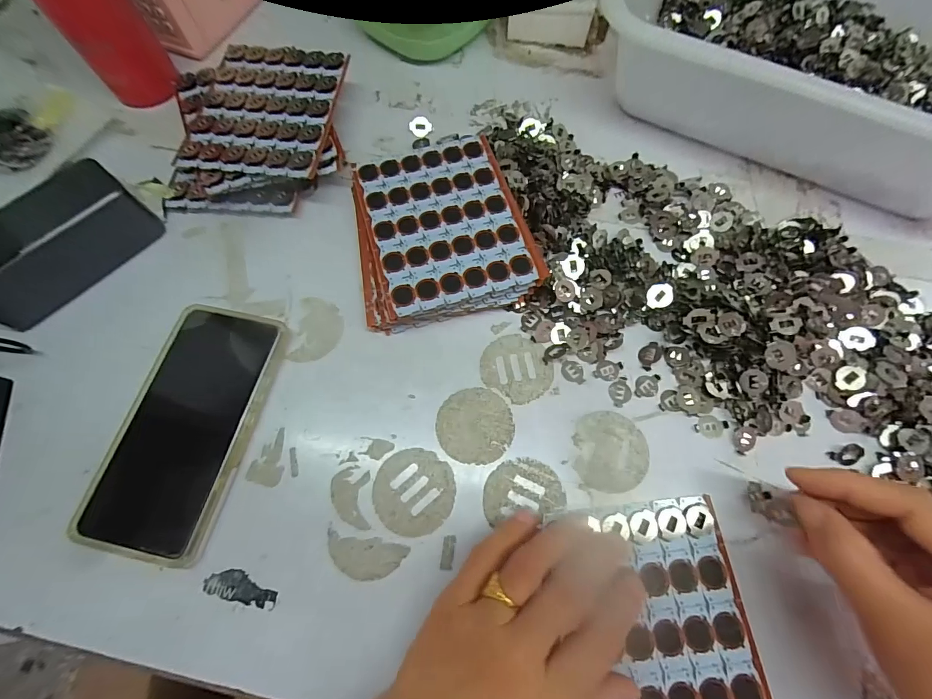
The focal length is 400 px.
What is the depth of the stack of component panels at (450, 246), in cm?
32.6
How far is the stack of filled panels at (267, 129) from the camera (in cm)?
35.8
